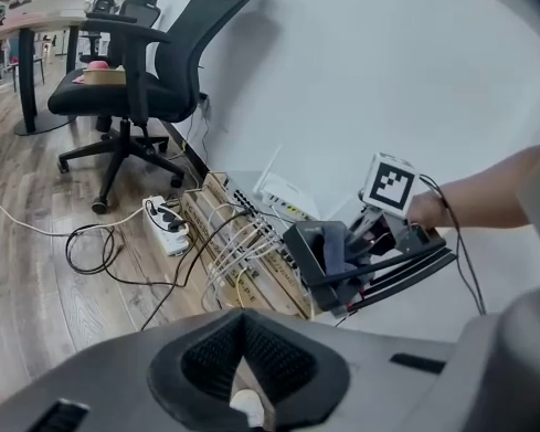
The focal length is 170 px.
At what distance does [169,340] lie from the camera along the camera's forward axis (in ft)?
0.182

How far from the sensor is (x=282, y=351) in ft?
0.223

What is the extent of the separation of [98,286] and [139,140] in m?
0.720

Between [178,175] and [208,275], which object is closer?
[208,275]

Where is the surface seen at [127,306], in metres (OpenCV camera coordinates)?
(-0.438, 0.286, 0.361)

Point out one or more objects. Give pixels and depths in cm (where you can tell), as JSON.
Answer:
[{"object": "router", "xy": [320, 259], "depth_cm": 30.8}, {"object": "wooden box", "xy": [241, 242]}, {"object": "power strip", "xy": [162, 227]}]

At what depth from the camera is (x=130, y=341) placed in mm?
47

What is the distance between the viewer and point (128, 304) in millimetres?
367

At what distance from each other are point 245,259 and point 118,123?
129.3 centimetres

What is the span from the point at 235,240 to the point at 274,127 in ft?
1.516

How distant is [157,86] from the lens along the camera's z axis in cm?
42.3

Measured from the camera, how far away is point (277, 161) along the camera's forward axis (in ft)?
2.112

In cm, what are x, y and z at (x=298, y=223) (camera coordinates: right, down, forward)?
(5.8, 1.5, 33.6)

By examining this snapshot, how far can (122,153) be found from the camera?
56.3 centimetres

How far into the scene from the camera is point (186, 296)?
1.313 feet

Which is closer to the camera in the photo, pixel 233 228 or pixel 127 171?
pixel 233 228

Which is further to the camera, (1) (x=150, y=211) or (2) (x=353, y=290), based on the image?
(1) (x=150, y=211)

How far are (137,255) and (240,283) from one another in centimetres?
40.4
